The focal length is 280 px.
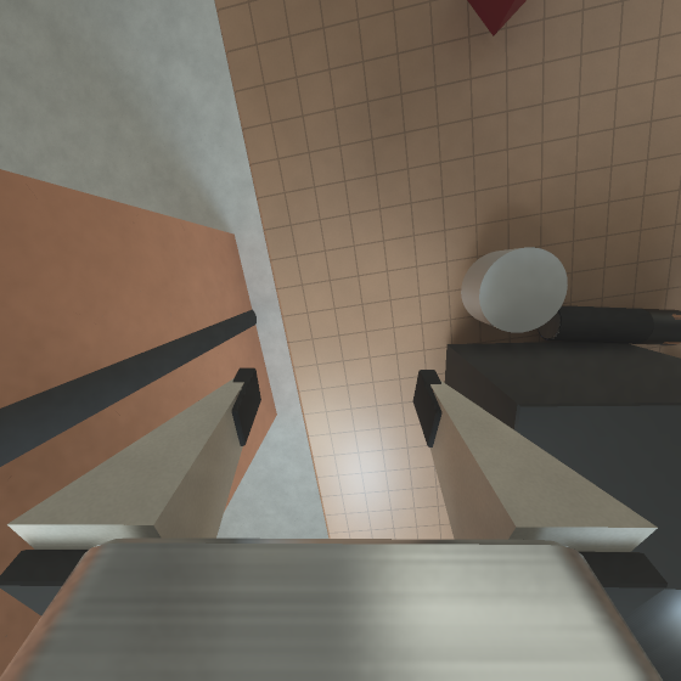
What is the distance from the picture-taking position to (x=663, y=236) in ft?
0.528

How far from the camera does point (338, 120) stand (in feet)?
0.511

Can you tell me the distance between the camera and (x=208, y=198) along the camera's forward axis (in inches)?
33.64

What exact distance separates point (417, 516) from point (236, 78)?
0.315m

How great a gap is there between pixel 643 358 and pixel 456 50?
187mm

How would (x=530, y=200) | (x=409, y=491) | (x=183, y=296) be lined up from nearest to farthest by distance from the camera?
(x=530, y=200) → (x=409, y=491) → (x=183, y=296)

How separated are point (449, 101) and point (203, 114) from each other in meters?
0.946

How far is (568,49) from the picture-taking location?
0.466 feet

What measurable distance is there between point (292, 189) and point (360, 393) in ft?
0.454

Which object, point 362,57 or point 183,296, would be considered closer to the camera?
point 362,57

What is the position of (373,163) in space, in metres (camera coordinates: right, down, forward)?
(0.019, -0.102, 0.160)

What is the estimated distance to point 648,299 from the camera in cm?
17.0

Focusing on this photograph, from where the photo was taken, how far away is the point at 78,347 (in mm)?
356

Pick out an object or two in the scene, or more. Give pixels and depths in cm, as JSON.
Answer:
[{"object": "box", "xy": [592, 421], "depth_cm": 10.2}, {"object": "battery", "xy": [614, 325], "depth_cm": 15.5}, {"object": "cylinder", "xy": [515, 288], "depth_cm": 14.7}]

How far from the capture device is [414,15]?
0.142 m

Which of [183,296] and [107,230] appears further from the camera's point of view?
[183,296]

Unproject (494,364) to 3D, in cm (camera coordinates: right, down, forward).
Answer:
(8.0, 1.2, 14.4)

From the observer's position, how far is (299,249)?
17.4 cm
